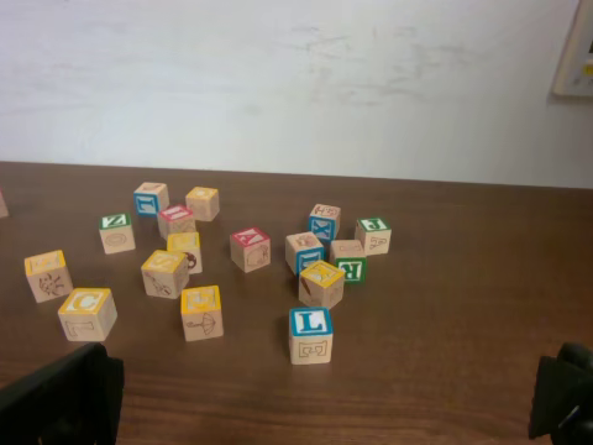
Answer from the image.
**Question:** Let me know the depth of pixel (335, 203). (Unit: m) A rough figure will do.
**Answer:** 0.56 metres or so.

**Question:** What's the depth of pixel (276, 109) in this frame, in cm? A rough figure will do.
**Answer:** 59 centimetres from the camera.

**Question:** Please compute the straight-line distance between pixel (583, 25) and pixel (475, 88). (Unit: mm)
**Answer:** approx 147 millimetres

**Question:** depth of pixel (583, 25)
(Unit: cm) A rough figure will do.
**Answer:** It's roughly 50 centimetres from the lens.

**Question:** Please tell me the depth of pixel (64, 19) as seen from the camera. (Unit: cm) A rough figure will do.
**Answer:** Somewhere near 54 centimetres.

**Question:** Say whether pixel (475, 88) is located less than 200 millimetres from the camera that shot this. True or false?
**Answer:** false

